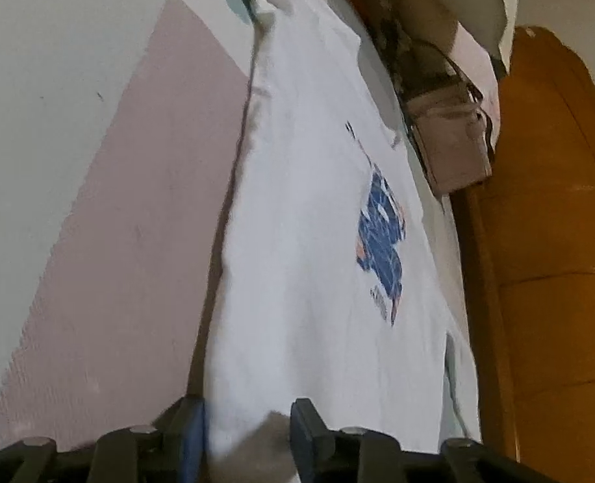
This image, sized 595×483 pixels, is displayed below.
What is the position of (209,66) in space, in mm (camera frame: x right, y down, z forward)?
(-38, -81, 209)

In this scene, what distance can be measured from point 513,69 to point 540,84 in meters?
0.115

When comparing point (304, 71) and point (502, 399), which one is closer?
point (304, 71)

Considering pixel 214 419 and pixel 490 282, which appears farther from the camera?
pixel 490 282

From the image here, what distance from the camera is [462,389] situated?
623 millimetres

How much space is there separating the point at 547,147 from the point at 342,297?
121.3 cm

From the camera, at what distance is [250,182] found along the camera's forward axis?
210 millimetres

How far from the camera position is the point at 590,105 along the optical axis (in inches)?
51.84

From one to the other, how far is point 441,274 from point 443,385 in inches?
9.32

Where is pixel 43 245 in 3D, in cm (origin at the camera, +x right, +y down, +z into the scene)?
(-6.1, 0.0, 10.5)

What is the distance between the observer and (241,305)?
0.176 meters

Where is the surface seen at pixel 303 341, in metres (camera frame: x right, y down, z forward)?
(0.003, 0.043, 0.205)

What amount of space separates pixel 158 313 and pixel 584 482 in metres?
0.931

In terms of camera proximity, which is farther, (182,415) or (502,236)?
(502,236)

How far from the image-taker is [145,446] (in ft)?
0.312

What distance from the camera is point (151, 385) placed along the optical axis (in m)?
0.128

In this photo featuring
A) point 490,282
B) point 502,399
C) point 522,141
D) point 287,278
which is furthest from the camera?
point 522,141

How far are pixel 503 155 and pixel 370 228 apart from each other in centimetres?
104.1

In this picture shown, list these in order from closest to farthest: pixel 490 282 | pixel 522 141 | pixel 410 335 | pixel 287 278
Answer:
1. pixel 287 278
2. pixel 410 335
3. pixel 490 282
4. pixel 522 141

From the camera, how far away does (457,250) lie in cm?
105.4

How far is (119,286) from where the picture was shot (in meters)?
0.126

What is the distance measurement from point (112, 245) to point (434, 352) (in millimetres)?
423

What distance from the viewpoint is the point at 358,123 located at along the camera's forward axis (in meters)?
0.434
